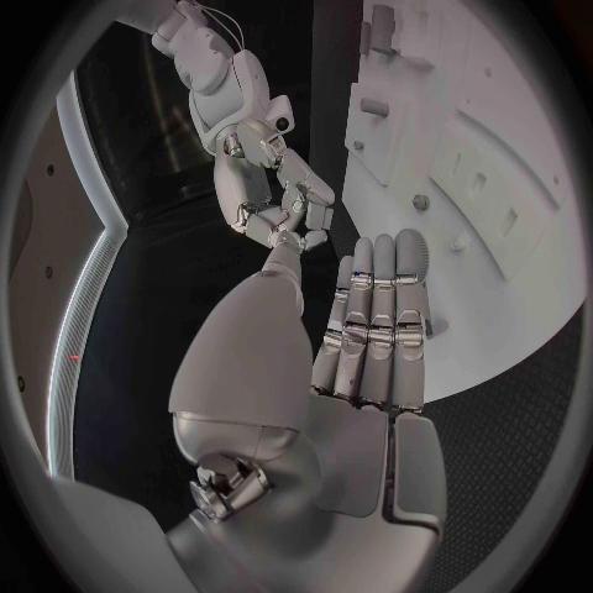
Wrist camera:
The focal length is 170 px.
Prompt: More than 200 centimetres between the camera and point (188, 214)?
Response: nope

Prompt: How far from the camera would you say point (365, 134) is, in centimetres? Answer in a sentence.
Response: From the lens, point (365, 134) is about 20.9 centimetres away.

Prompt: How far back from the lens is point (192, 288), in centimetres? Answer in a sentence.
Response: Relative to the camera, point (192, 288) sits at a depth of 88.6 centimetres.

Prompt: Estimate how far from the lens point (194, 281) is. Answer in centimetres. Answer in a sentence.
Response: Measured from the camera, point (194, 281) is 91.1 centimetres away.

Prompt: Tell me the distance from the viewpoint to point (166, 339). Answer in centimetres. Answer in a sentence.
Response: Relative to the camera, point (166, 339) sits at a depth of 73.7 centimetres.

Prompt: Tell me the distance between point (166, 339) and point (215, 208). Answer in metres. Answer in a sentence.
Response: Point (215, 208) lies at a distance from point (166, 339) of about 0.896 metres.

